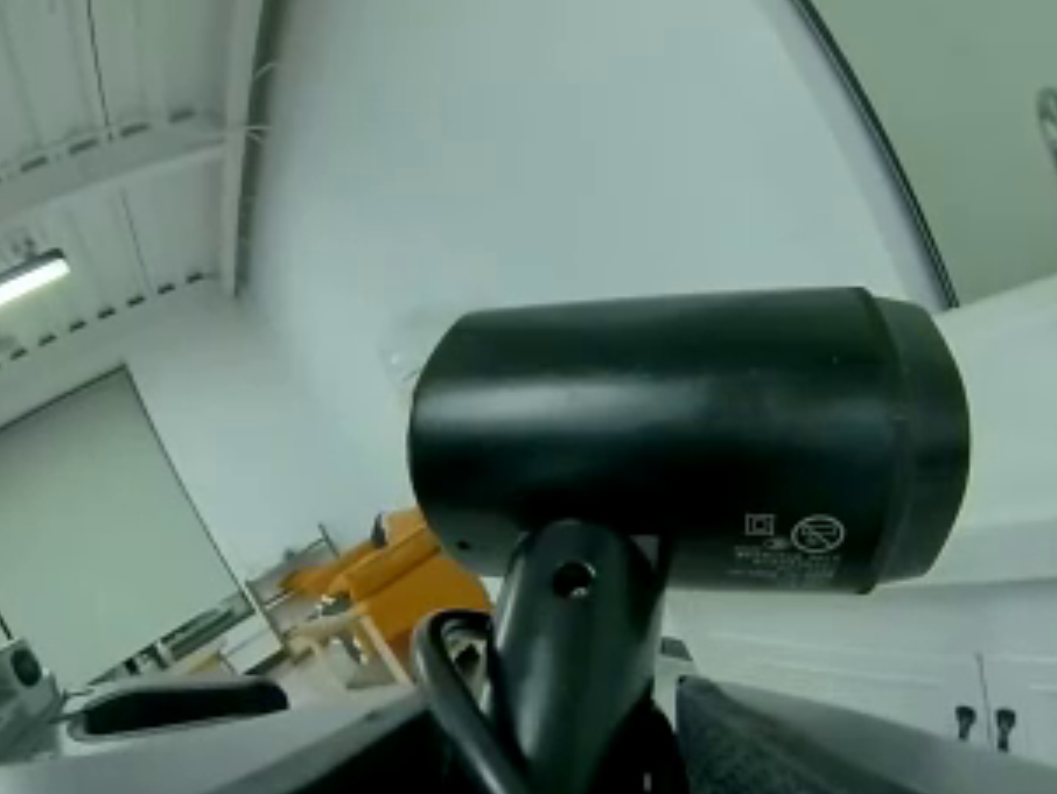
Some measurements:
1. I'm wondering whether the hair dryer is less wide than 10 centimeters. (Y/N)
Y
